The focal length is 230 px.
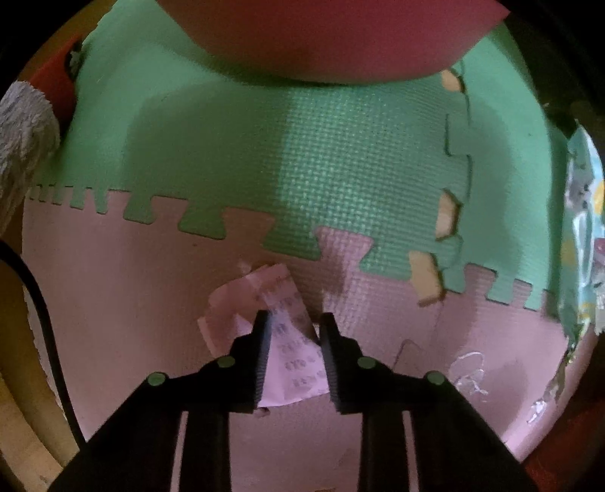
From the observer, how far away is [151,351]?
0.538 feet

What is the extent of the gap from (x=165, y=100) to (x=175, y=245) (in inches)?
4.79

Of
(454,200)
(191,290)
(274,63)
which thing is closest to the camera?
(274,63)

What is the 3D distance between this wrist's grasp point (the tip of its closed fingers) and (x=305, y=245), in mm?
43

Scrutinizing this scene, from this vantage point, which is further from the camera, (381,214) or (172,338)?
(172,338)

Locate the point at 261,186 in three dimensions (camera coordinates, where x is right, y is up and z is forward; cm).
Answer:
(-2.0, 4.3, 13.6)

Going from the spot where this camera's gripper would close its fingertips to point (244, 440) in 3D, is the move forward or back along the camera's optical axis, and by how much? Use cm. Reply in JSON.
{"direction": "forward", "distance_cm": 3.5}

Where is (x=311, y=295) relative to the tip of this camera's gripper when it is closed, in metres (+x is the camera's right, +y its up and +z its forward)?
(0.011, 0.011, 0.010)

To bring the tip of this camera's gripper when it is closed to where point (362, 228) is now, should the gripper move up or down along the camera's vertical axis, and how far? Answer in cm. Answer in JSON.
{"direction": "up", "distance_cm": 5.2}

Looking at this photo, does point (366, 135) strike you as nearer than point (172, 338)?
Yes

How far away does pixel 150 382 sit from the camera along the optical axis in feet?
0.204

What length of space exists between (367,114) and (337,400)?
0.152m

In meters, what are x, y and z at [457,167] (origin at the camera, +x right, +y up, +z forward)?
(0.109, 0.060, 0.118)

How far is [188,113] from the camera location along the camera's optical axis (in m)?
0.135

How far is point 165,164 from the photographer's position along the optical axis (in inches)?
5.58

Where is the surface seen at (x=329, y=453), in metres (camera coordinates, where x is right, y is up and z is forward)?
(0.033, -0.182, 0.156)

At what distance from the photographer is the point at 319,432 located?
15.4 cm

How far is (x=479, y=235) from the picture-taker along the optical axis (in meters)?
0.121

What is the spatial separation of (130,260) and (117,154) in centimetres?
9.6

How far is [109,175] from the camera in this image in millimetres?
150

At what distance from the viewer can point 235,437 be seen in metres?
0.166

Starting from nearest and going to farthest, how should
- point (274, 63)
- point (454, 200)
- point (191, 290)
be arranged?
point (274, 63), point (454, 200), point (191, 290)

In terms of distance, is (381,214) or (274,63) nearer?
(274,63)

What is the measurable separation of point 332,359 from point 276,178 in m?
0.104

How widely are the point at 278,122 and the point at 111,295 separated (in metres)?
0.201

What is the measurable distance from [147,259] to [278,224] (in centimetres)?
10.6

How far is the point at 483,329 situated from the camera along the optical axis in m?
0.128
